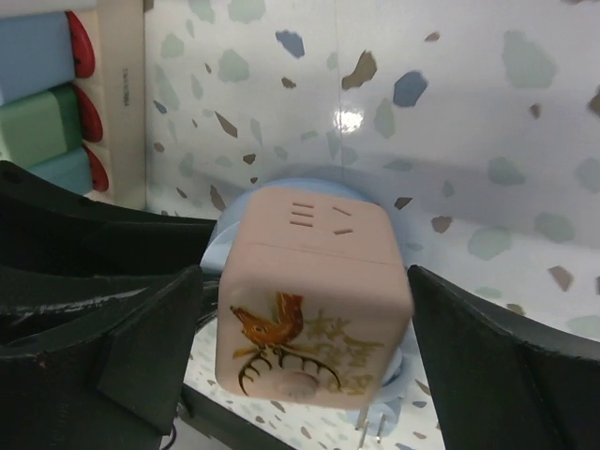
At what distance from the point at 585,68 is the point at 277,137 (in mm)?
131

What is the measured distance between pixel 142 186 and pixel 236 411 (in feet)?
1.046

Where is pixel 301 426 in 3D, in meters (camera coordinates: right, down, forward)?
(-0.006, 0.204, 0.382)

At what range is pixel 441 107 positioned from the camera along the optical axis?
5.73 inches

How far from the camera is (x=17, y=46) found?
0.561ft

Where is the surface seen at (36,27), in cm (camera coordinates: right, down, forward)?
(-12.9, -9.7, 17.4)

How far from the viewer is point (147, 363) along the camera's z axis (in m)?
0.097

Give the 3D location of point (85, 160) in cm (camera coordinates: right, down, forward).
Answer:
(-14.9, -4.7, 24.6)

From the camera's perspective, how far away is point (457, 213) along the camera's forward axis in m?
0.166

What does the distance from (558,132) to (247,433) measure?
0.481 meters

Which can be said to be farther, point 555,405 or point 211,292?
point 211,292

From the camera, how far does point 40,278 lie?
0.148 m

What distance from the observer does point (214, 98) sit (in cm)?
20.4

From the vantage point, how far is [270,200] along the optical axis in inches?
5.19

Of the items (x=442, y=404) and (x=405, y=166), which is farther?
(x=405, y=166)

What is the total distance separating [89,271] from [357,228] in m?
0.153

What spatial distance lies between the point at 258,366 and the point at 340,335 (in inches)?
1.14

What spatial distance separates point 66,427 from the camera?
0.224 feet

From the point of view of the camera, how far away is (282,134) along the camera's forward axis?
193mm

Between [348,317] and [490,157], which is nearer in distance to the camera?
[348,317]

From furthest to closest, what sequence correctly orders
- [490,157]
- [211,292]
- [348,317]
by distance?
[211,292]
[490,157]
[348,317]

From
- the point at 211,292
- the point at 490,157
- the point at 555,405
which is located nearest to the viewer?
the point at 555,405

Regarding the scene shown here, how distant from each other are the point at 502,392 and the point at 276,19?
16.2 centimetres
